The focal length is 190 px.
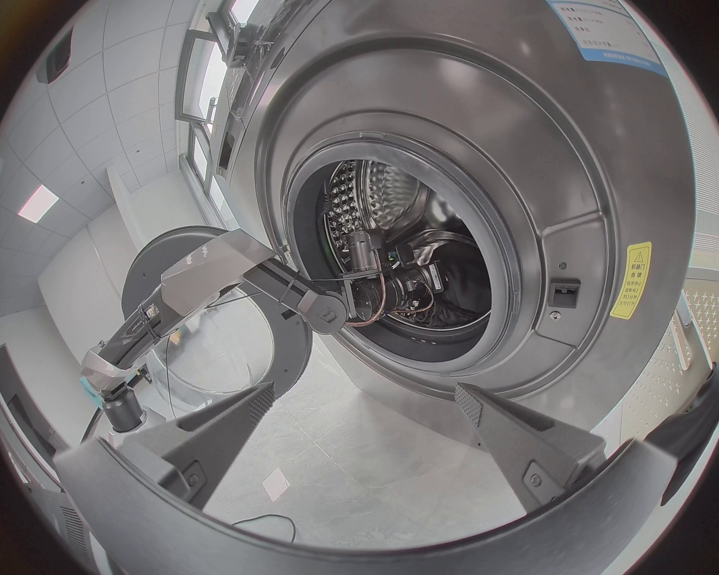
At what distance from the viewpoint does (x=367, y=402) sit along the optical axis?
0.58m

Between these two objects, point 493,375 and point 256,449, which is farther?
point 256,449

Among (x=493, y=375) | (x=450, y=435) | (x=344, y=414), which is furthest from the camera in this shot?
(x=344, y=414)

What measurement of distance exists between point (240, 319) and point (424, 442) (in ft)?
1.72

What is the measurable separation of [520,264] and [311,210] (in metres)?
0.26

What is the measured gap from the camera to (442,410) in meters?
0.31

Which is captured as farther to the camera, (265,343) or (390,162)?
(265,343)

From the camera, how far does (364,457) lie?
1.390ft

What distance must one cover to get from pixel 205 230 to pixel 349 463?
654mm

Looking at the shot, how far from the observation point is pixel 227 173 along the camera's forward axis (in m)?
0.30

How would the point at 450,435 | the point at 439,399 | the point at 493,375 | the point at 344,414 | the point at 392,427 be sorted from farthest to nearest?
the point at 344,414 > the point at 392,427 > the point at 450,435 > the point at 439,399 > the point at 493,375

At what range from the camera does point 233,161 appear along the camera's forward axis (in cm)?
26.2

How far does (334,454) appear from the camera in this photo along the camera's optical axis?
1.496 feet

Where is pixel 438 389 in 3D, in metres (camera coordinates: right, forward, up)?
(0.129, 0.286, -0.169)

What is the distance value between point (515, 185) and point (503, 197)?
11mm

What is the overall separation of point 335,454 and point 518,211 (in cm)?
66.7

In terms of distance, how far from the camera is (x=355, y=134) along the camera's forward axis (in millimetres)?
128

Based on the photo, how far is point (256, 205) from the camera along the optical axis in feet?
1.00

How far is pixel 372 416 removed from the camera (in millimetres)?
531

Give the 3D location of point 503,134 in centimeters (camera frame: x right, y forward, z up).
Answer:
(7.9, 7.4, 8.4)

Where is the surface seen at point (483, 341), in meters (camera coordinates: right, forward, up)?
(0.121, 0.167, -0.054)

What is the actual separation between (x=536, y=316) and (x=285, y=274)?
0.26 metres

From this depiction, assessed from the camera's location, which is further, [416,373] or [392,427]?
[392,427]
